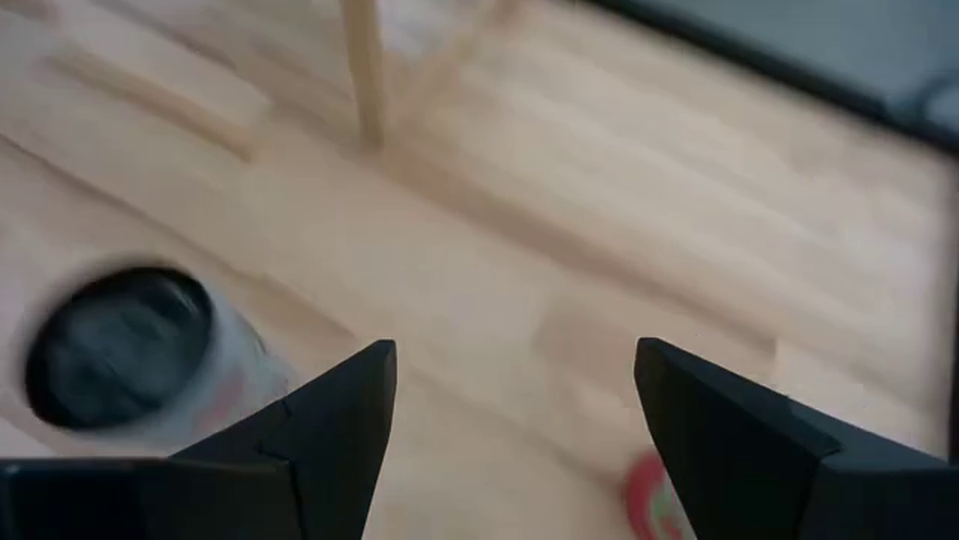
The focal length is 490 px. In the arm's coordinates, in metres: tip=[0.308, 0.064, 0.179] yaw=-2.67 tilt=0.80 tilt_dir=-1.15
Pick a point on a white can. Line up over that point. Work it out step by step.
White can: at (152, 366)
Spot straight below the gripper: (474, 445)
Error right in the picture ≈ -0.105 m
Error up in the picture ≈ 0.006 m
Picture right, in the arm's axes = (cos(yaw), sin(yaw)) = (cos(-2.67), sin(-2.67)) = (-0.891, -0.454)
Picture up, in the arm's axes = (-sin(yaw), cos(yaw)) = (0.454, -0.891)
Move = error right · picture right + error up · picture up = -0.105 · (-0.891, -0.454) + 0.006 · (0.454, -0.891) = (0.096, 0.042) m
Goal = tip + move = (0.308, 0.064) + (0.096, 0.042) = (0.404, 0.106) m
Length of the move = √(0.096² + 0.042²) = 0.105 m
Already lined up (within 0.02 m)? 0.105 ≥ 0.02, so no
